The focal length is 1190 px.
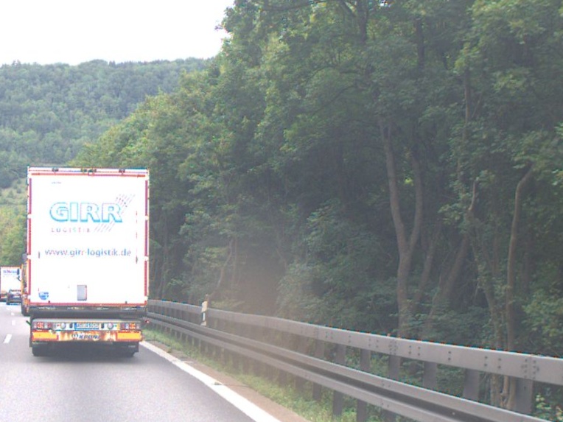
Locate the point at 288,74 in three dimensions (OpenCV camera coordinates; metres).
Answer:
(0.17, -3.48, 32.67)

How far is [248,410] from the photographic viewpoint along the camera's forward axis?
52.8ft

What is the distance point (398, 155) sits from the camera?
34590 millimetres

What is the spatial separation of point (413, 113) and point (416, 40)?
323cm

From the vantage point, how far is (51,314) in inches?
978

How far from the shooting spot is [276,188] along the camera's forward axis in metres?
46.3

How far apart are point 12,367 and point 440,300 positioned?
419 inches

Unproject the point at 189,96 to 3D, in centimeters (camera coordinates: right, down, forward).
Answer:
(-448, -528, 5790)

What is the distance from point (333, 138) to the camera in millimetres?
39462

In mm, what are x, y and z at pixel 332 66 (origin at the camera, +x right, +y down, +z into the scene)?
(1332, -3664, 32612)

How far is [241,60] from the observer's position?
39.6 metres

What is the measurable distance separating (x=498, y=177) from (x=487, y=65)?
3012 millimetres

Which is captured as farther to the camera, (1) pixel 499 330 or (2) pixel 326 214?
(2) pixel 326 214

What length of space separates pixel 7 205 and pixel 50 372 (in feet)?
12.6

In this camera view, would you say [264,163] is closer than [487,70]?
No

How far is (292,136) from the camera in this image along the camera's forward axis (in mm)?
33815

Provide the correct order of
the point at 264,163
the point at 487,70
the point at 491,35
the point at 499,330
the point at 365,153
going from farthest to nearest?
1. the point at 264,163
2. the point at 365,153
3. the point at 499,330
4. the point at 487,70
5. the point at 491,35

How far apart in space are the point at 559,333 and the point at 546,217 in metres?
2.29

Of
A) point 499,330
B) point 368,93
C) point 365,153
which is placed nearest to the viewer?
point 499,330

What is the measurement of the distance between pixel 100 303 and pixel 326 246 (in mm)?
15728

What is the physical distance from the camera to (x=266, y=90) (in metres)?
37.4

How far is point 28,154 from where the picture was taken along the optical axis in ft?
78.0
